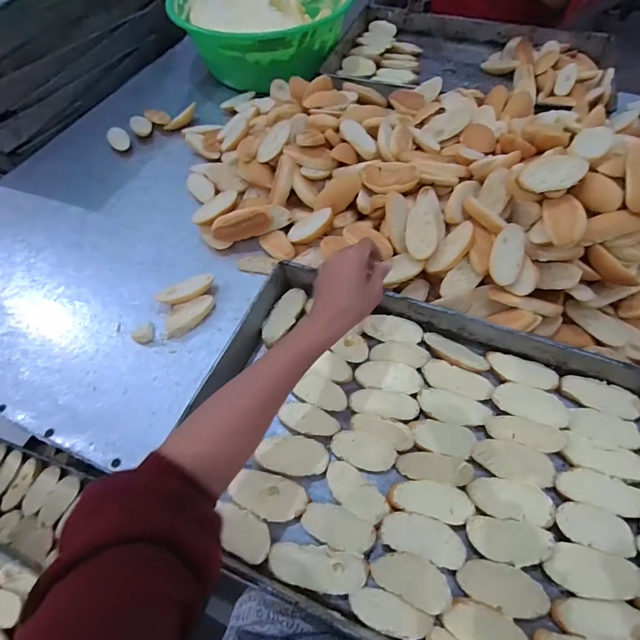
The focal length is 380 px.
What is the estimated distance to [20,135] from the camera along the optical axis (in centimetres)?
82.7

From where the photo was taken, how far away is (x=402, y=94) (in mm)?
763

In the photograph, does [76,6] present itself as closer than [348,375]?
No

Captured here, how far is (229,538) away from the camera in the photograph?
41.9cm

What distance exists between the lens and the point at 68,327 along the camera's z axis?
61.3 cm

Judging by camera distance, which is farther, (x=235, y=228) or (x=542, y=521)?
(x=235, y=228)

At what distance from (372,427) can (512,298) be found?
249 millimetres

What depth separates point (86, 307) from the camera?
0.631 meters

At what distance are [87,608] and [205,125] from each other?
2.884ft

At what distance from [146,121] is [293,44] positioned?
35.7 centimetres

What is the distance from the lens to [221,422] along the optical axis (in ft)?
1.083

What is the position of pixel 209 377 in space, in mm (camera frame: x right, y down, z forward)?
(-136, 72, 477)

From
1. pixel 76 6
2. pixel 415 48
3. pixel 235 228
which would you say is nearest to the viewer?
pixel 235 228

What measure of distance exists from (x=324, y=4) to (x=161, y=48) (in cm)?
45.8

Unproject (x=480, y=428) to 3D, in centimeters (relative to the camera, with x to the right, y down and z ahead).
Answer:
(20.7, 14.0, 46.9)

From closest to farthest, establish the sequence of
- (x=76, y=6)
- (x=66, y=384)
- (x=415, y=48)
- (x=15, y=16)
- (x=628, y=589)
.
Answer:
(x=628, y=589) → (x=66, y=384) → (x=15, y=16) → (x=76, y=6) → (x=415, y=48)

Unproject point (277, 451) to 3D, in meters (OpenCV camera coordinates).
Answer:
(-0.052, 0.164, 0.469)

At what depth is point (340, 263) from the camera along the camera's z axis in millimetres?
413

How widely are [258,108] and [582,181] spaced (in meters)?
0.603

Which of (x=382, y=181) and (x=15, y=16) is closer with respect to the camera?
(x=382, y=181)

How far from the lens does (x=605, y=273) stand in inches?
18.31

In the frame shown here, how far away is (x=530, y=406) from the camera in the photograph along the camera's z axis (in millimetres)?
456

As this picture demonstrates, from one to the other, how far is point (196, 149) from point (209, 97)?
0.695 feet
